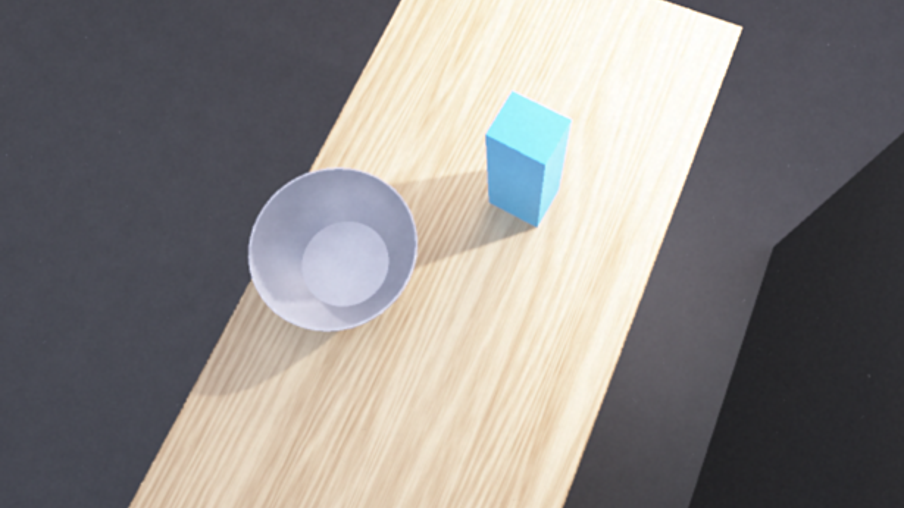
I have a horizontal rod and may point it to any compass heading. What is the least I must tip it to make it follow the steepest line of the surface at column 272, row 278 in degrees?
61

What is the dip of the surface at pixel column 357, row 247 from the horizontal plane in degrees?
0

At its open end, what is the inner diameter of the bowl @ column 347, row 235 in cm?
21.5

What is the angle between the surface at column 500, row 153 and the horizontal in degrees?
90

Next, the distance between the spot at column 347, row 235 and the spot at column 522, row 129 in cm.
34.1

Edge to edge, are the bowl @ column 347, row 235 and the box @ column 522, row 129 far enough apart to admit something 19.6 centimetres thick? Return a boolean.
false

